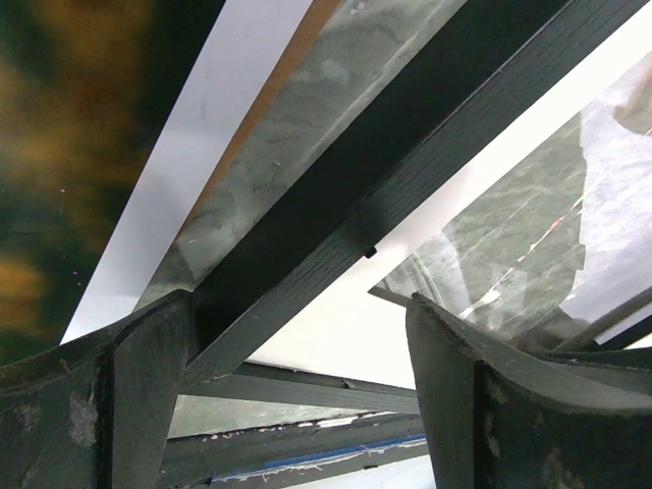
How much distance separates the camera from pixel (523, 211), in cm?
roughly 19.3 cm
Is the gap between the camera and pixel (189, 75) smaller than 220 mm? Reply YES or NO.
YES
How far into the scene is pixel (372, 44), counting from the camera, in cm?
roughly 11.2 cm
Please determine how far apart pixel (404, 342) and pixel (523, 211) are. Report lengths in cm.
roughly 9.2 cm
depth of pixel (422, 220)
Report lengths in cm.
roughly 15.6 cm
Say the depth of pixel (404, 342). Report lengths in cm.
roughly 23.8 cm
